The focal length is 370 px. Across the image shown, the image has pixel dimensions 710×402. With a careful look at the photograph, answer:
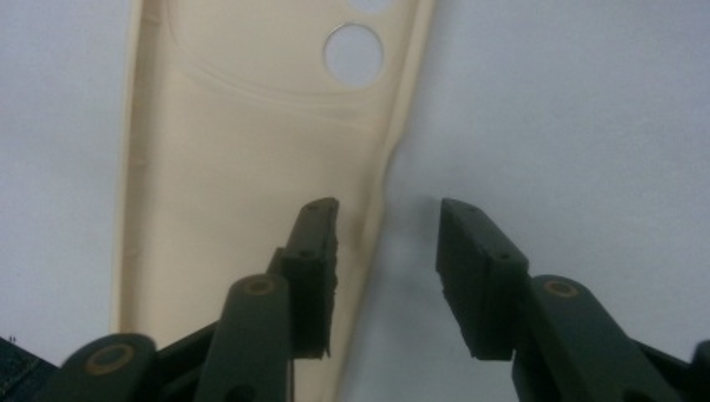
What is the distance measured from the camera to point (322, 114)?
0.113 meters

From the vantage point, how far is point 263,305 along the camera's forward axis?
6.2 centimetres

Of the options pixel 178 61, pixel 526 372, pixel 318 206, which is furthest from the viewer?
pixel 178 61

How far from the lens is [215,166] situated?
123mm

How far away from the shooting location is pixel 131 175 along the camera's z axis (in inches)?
4.96

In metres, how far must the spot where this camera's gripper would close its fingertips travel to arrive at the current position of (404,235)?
0.011

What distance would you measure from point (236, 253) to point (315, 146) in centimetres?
4.8

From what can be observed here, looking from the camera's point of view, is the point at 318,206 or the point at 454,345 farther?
the point at 454,345

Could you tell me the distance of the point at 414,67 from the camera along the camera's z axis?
0.106 m

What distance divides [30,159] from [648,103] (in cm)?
20.2

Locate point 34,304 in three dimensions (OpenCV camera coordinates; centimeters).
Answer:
(-12.8, 4.1, 14.4)

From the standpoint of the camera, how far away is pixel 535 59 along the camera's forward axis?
10.2cm

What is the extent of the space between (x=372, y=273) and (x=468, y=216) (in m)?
0.048

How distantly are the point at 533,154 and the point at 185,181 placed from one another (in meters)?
0.113

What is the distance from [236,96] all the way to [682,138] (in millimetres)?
131

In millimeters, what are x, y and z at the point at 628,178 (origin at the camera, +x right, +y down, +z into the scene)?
(80, -7, 105)

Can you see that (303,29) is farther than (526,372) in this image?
Yes

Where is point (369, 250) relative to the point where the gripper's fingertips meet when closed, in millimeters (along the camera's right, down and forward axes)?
(-4, 10, 8)

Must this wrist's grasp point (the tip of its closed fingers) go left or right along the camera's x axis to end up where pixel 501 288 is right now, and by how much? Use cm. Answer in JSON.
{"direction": "right", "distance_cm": 1.9}

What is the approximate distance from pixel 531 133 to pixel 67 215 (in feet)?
0.533

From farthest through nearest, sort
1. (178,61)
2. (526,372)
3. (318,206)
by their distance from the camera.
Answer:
(178,61) > (318,206) > (526,372)

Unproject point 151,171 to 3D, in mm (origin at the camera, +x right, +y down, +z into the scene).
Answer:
(-70, -10, 125)

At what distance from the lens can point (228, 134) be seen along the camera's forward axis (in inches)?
4.70

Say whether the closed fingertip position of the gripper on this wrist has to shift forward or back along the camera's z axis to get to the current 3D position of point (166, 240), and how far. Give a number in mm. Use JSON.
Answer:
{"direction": "forward", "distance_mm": 18}

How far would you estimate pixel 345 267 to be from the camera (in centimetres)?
12.3

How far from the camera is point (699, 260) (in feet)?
0.348
